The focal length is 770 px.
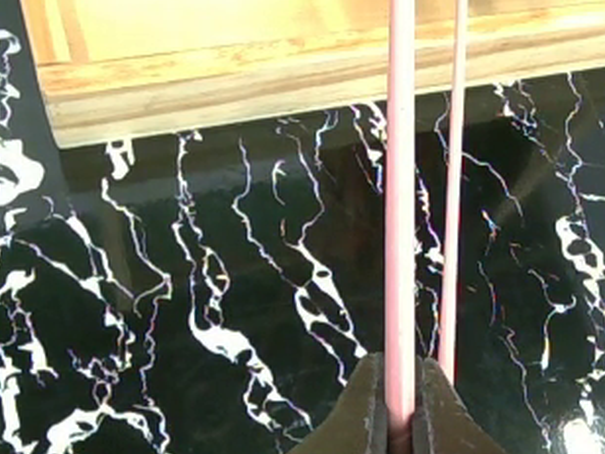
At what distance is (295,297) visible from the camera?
41.0 centimetres

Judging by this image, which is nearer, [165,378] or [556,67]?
[165,378]

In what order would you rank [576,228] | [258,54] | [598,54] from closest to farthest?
[258,54]
[576,228]
[598,54]

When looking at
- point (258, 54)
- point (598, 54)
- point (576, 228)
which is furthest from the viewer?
point (598, 54)

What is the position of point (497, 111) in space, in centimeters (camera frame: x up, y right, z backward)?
(7.4, 12.5, -48.1)

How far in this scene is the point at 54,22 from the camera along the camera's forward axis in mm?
398

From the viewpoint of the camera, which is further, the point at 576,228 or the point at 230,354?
the point at 576,228

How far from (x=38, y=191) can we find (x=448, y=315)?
0.729 ft

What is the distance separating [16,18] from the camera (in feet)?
1.50

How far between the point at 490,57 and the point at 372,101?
7.6 centimetres

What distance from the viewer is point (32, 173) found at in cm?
41.9

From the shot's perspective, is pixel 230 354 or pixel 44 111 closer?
pixel 230 354

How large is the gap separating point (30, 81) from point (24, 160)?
0.157 feet

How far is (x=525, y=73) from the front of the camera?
1.601 feet

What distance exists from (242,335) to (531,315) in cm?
16.3

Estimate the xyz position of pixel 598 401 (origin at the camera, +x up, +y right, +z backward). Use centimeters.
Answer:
(-9.8, 16.6, -40.9)

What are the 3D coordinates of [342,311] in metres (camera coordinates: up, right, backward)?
(-0.045, 0.022, -0.411)

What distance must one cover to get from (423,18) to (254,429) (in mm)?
279

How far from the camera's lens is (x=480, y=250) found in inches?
17.23

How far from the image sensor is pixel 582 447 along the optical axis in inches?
15.60

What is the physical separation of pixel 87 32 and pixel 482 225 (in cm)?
24.8

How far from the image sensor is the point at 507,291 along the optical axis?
16.89 inches

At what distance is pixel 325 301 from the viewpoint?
1.351 ft
